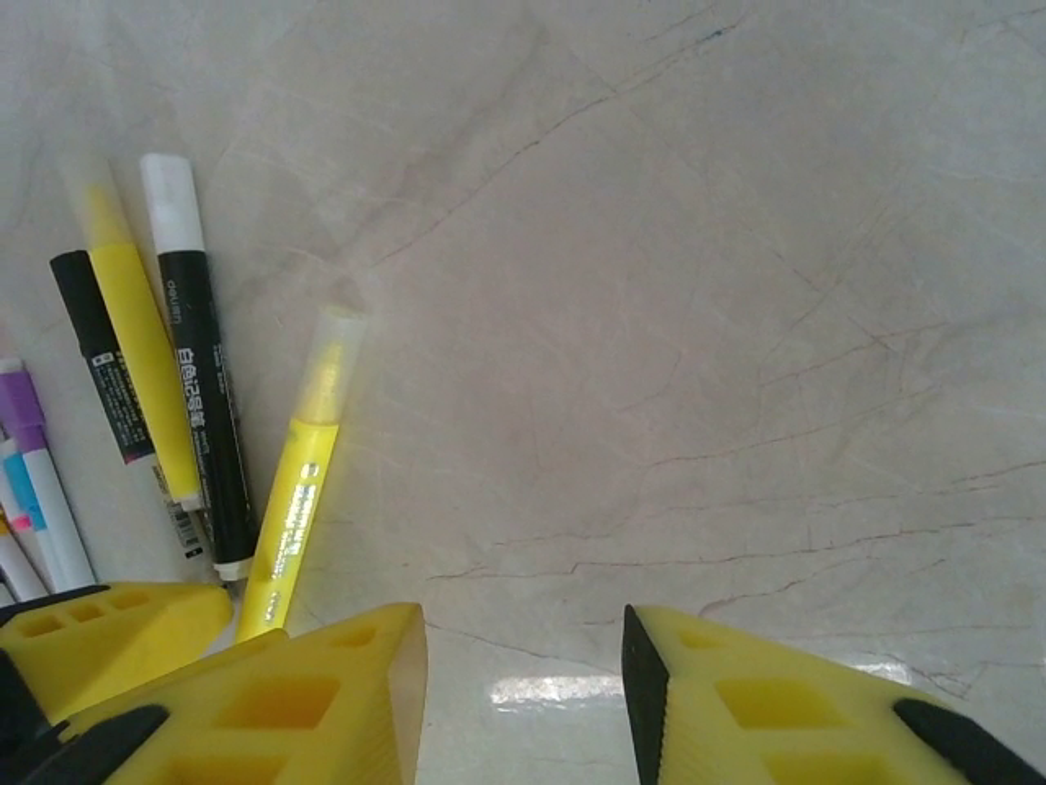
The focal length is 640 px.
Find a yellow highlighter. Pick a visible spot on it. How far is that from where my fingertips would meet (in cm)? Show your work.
Where the fingertips would meet: pixel (525, 637), depth ~ 9.3 cm
Yellow highlighter: pixel (298, 475), depth ~ 20.2 cm
Forward = object depth - fingertip depth = 20.2 - 9.3 = 10.9 cm
Right of the fingertips ~ -7.0 cm
Down from the fingertips ~ -1.0 cm
Straight-line distance = sqrt(forward**2 + right**2 + down**2) = sqrt(10.9**2 + (-7.0)**2 + (-1.0)**2) = 13.0 cm
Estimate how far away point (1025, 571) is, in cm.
13.3
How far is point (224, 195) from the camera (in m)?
0.21
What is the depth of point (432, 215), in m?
0.18
